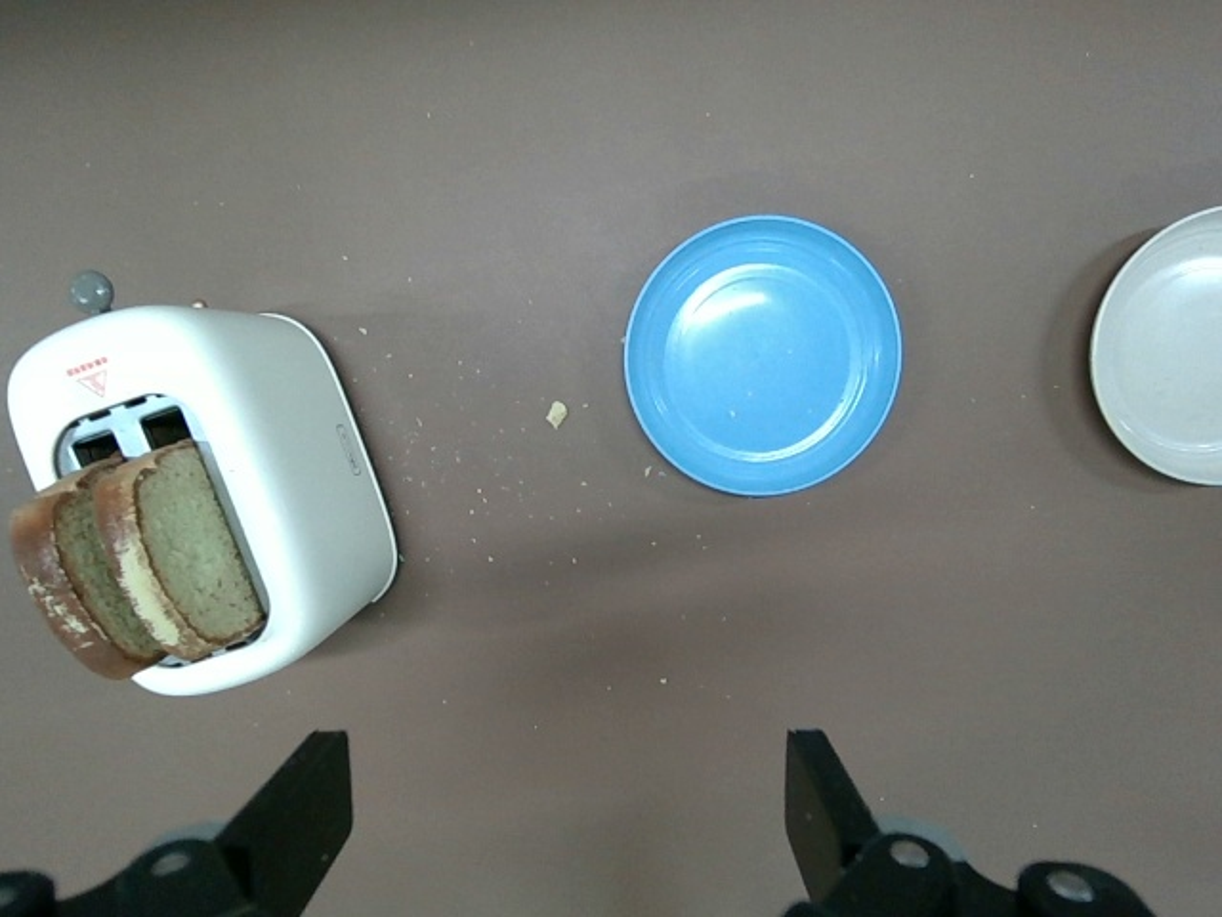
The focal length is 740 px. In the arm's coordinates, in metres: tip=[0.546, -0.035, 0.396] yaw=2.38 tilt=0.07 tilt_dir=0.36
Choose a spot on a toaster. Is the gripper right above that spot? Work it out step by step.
Toaster: pixel (134, 381)
Going straight down, the gripper lands at: (620, 466)
Gap right in the image ≈ -0.259 m
Gap up in the image ≈ 0.078 m
Image right, in the arm's axes = (cos(yaw), sin(yaw)) = (cos(2.38), sin(2.38)) = (-0.724, 0.690)
Image up, in the arm's axes = (-sin(yaw), cos(yaw)) = (-0.690, -0.724)
Move = gap right · image right + gap up · image up = -0.259 · (-0.724, 0.690) + 0.078 · (-0.690, -0.724) = (0.134, -0.235) m
Target = tip + move = (0.546, -0.035) + (0.134, -0.235) = (0.680, -0.270) m
Distance to move = √(0.134² + (-0.235)²) = 0.271 m
Lined up (within 0.02 m)? 0.271 ≥ 0.02, so no
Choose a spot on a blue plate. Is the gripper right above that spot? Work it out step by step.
Blue plate: pixel (760, 344)
Going straight down, the gripper lands at: (620, 466)
Gap right in the image ≈ 0.104 m
Gap up in the image ≈ 0.089 m
Image right, in the arm's axes = (cos(yaw), sin(yaw)) = (cos(2.38), sin(2.38)) = (-0.724, 0.690)
Image up, in the arm's axes = (-sin(yaw), cos(yaw)) = (-0.690, -0.724)
Move = gap right · image right + gap up · image up = 0.104 · (-0.724, 0.690) + 0.089 · (-0.690, -0.724) = (-0.137, 0.007) m
Target = tip + move = (0.546, -0.035) + (-0.137, 0.007) = (0.409, -0.028) m
Distance to move = √((-0.137)² + 0.007²) = 0.137 m
Lined up (within 0.02 m)? 0.137 ≥ 0.02, so no
